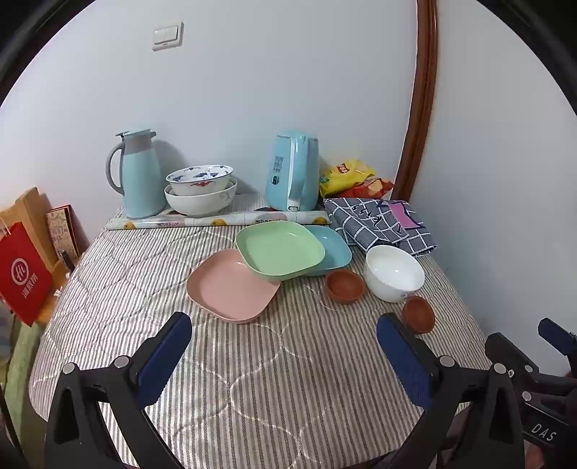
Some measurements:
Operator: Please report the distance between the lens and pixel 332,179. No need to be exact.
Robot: 61 cm.
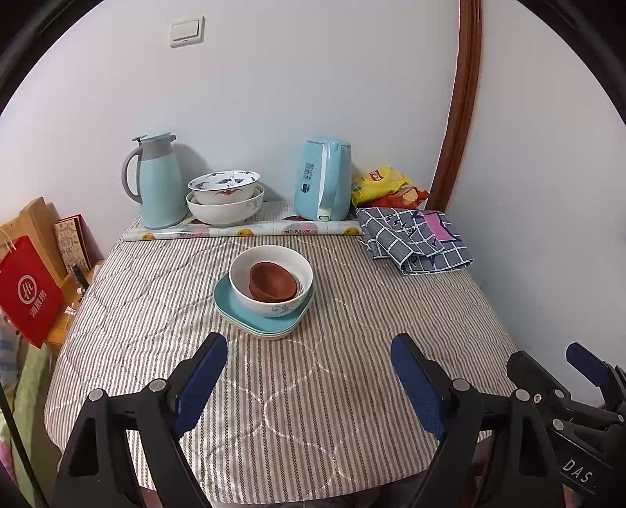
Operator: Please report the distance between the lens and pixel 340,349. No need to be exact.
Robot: 34 cm.
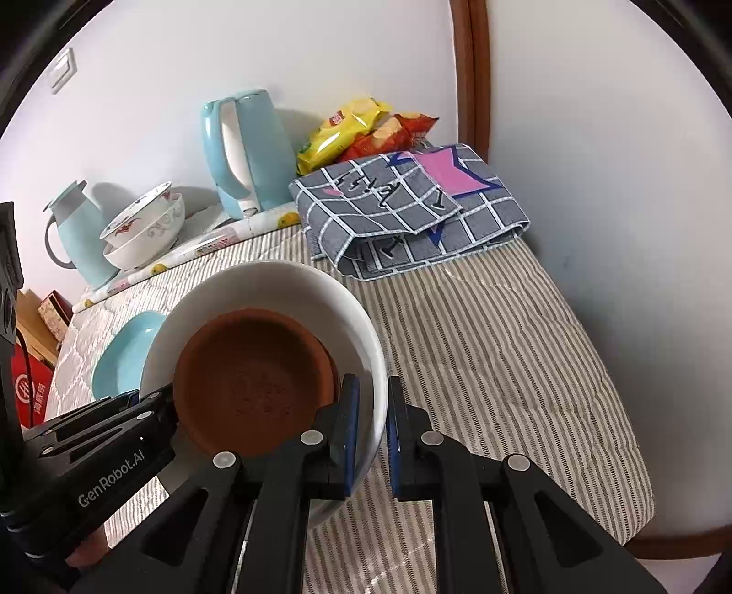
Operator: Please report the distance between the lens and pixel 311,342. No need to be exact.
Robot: 12 cm.
